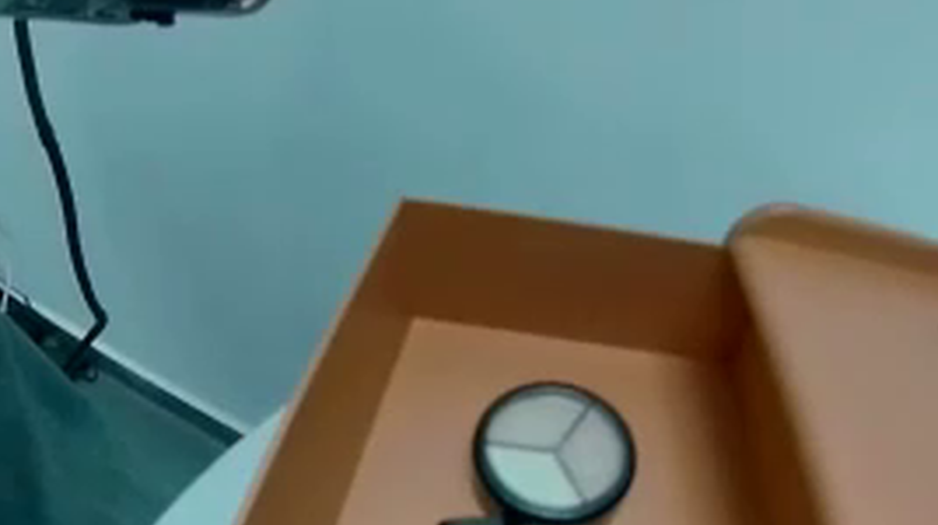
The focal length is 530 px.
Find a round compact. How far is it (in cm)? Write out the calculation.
Position in the image: (554, 449)
Edge pixels: (474, 453), (635, 453)
Span in pixels = 635 - 474 = 161 px
Physical span ≈ 4.9 cm
Depth = focal length · physical span / span in pixels = 530 · 4.9 / 161 = 16.1 cm
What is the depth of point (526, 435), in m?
0.160
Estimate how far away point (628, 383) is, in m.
0.200
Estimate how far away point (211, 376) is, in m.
0.788
